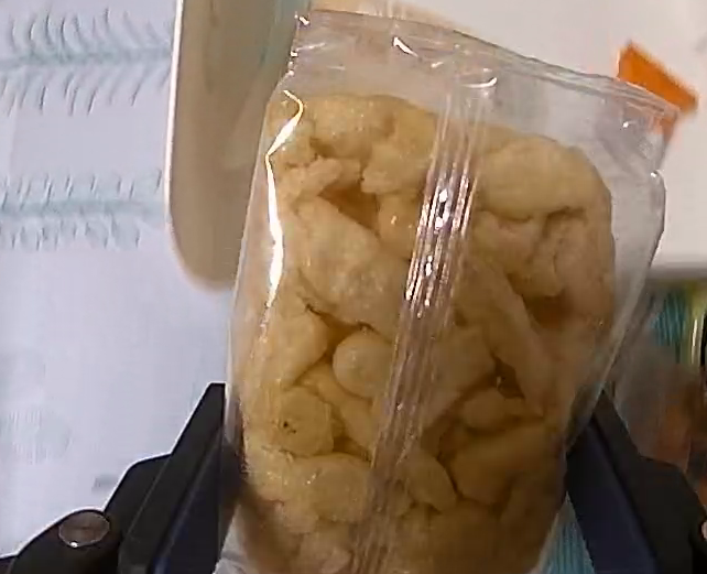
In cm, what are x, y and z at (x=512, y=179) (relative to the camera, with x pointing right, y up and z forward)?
(2.2, 1.5, 9.2)

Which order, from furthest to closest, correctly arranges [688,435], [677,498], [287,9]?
[287,9] → [688,435] → [677,498]

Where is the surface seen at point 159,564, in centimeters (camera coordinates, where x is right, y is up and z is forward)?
(-2.4, -3.4, 7.5)

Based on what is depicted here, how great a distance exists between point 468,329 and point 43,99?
30.2 centimetres

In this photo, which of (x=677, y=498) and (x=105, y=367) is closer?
(x=677, y=498)

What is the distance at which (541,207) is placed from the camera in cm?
9.3

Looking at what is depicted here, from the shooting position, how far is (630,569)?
0.08 metres

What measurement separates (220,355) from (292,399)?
21.6 cm

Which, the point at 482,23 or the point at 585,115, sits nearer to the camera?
the point at 585,115

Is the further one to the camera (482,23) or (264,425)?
(482,23)

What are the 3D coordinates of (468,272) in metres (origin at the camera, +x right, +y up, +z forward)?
(0.016, 0.002, 0.092)

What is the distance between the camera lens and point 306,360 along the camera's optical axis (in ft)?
0.31

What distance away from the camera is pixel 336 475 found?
0.10m

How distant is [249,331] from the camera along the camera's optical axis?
0.10m

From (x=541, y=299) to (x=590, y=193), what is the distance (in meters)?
0.02

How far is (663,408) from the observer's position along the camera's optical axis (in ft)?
0.95

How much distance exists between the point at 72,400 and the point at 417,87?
0.25 metres

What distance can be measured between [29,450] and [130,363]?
6.5 centimetres

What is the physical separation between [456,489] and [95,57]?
311 millimetres

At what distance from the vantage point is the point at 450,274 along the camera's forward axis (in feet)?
0.30

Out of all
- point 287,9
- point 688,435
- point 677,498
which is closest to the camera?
point 677,498

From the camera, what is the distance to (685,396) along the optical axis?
286 millimetres

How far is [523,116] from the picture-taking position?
94 millimetres
